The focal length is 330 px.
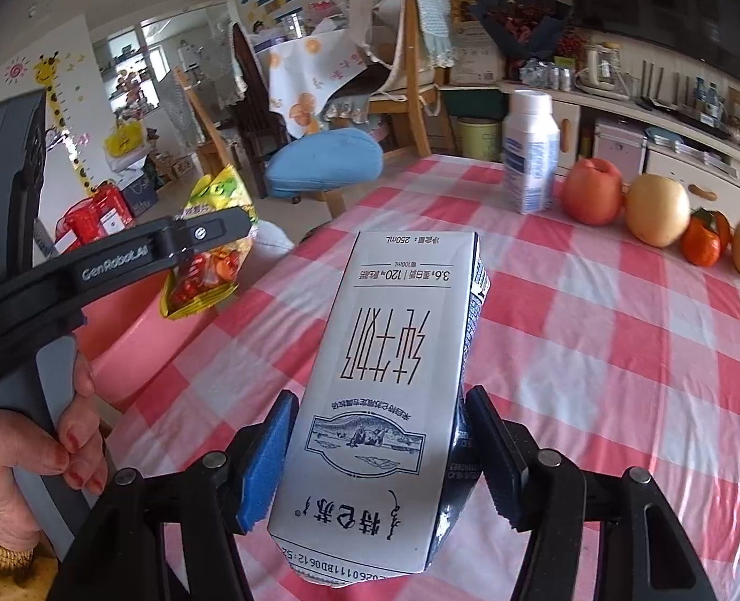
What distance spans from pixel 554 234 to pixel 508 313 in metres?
0.129

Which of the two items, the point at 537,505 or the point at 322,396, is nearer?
the point at 537,505

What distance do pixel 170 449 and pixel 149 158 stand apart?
3.391 metres

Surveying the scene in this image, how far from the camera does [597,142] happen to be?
0.923 metres

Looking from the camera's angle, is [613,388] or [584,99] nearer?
[613,388]

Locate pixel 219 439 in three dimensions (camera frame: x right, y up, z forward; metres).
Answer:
(-0.108, -0.098, 0.201)

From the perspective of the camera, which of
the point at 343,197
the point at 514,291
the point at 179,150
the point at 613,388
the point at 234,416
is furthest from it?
the point at 179,150

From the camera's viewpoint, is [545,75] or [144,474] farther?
[545,75]

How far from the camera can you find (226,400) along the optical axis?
22.5 cm

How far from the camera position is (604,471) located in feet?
0.437

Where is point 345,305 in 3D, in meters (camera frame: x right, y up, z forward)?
(-0.010, -0.002, 0.127)

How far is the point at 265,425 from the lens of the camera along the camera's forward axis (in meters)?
0.091

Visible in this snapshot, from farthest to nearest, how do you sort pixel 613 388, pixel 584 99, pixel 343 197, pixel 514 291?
pixel 584 99
pixel 343 197
pixel 514 291
pixel 613 388

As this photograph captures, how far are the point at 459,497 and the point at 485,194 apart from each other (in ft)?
1.200

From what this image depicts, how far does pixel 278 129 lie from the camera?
1.279 metres

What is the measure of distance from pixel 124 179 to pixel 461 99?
2.861 meters

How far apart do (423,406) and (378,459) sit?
0.070ft

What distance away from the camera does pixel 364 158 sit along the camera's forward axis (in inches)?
27.16

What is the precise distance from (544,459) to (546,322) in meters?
0.177

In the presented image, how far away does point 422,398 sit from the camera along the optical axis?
0.096 meters

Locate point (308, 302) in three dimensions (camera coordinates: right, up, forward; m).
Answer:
(-0.055, -0.001, 0.288)

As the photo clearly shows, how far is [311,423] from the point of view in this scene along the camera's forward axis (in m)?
0.102

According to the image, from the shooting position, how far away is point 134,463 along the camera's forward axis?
19.2cm
